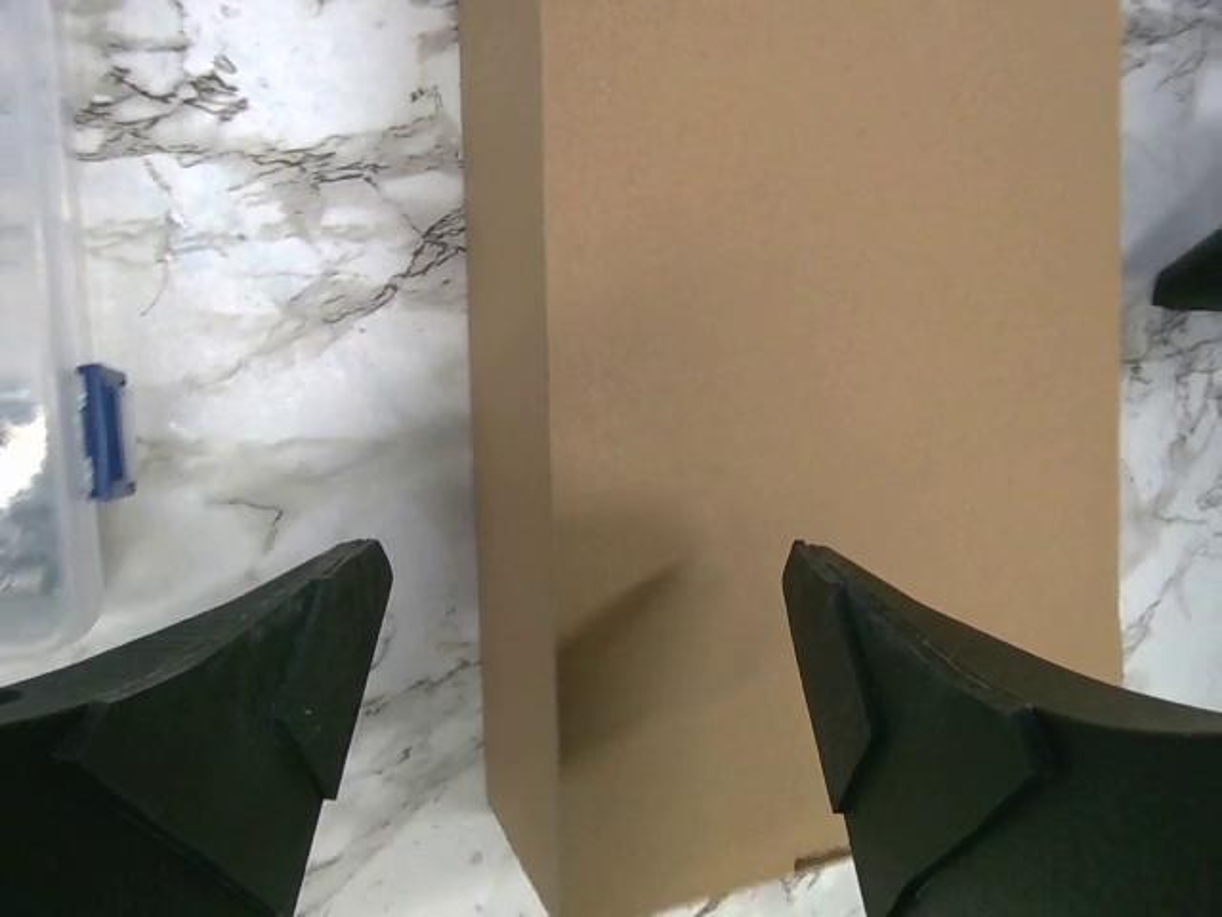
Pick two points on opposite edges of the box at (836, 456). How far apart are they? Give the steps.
Physical size ≈ 19.1 cm
Opposite edges: (473, 458), (1117, 456)
Size in the image = √((1117 - 473)² + (458 - 456)²) = 644 px
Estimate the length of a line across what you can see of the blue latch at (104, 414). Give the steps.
Physical size ≈ 2.7 cm
Opposite edges: (100, 364), (112, 499)
Size in the image = √((112 - 100)² + (499 - 364)²) = 136 px
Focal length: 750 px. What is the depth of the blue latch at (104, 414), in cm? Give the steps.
Depth = focal length · physical size / size in the image = 750 · 2.7 / 136 = 14.9 cm
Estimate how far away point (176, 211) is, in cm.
18.3
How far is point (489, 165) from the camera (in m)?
0.186
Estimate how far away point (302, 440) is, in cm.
19.6
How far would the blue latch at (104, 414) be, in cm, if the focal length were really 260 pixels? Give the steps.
Depth = focal length · physical size / size in the image = 260 · 2.7 / 136 = 5.2 cm
